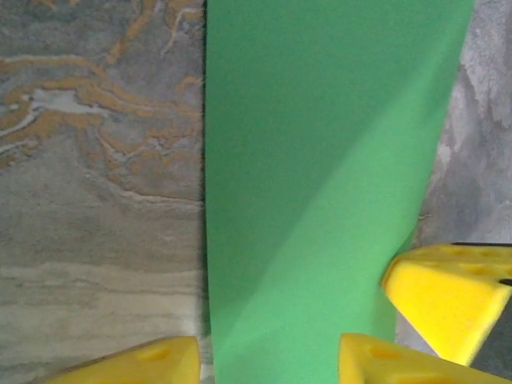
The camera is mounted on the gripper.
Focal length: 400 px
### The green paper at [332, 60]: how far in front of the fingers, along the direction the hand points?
38 mm

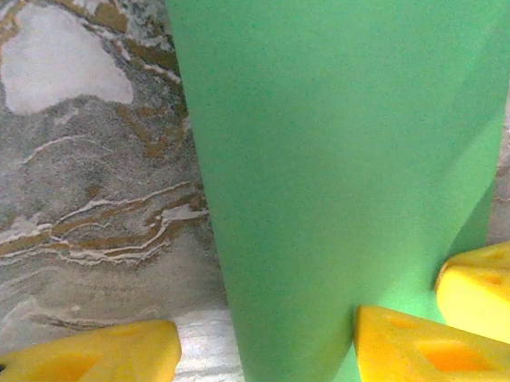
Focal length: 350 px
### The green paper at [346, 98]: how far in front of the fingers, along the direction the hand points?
10 mm

